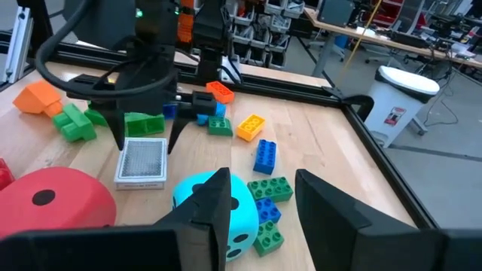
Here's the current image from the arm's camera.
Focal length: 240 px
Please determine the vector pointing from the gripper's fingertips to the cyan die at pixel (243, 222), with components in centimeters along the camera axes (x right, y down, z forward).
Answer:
[-0.9, 6.6, 13.1]
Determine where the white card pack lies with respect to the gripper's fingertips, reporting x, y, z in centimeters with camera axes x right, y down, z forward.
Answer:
[-15.1, 3.0, 23.0]
